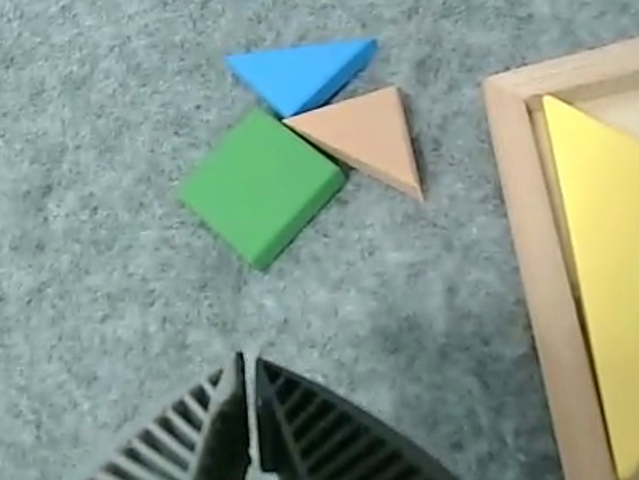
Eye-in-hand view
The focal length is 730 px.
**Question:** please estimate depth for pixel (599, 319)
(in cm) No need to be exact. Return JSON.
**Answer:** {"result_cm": 16}

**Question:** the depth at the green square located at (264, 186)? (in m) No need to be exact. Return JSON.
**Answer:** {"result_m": 0.20}

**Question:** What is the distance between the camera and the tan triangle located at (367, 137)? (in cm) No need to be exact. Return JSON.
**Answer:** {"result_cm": 20}

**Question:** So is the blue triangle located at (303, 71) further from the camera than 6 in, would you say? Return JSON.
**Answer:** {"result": true}

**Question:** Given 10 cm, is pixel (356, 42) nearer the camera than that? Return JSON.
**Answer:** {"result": false}

